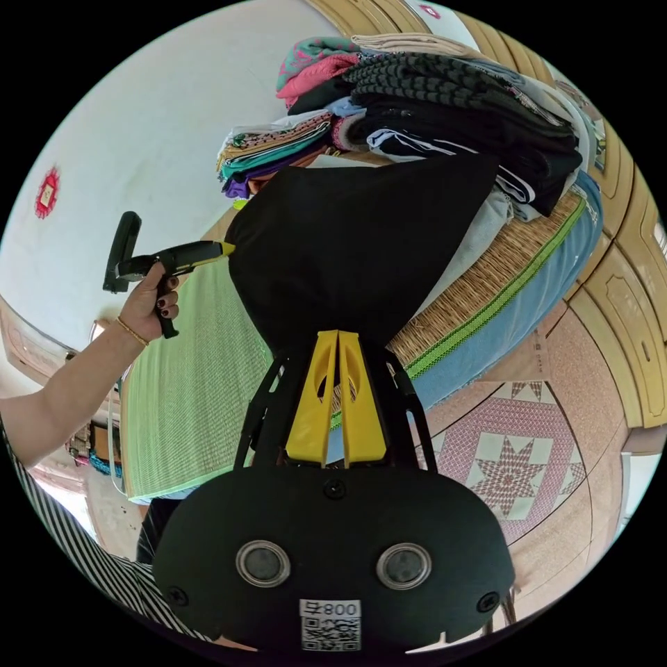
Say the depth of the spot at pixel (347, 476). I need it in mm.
48 millimetres
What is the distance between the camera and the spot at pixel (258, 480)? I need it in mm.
45 millimetres
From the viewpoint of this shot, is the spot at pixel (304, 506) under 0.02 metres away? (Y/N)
N
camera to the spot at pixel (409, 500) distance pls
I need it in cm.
4.0 centimetres
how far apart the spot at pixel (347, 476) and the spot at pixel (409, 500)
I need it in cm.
1.9 centimetres
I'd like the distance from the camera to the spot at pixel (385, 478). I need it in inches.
1.8 inches
